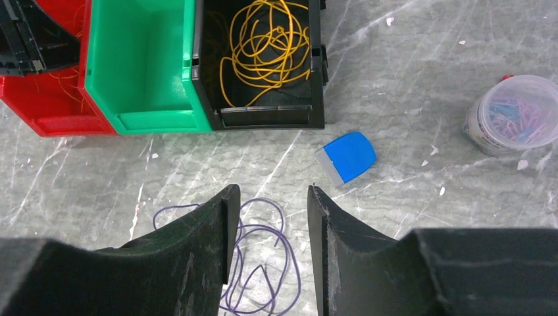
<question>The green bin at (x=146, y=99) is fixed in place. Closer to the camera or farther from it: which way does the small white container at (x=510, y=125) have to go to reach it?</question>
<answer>Farther.</answer>
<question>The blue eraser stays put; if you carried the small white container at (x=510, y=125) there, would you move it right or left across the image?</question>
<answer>Left.</answer>
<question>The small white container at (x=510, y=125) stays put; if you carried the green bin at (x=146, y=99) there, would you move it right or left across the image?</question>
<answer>Right.</answer>
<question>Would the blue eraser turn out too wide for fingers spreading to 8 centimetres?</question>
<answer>No.</answer>
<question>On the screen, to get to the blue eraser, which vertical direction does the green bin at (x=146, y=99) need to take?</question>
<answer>Down.</answer>
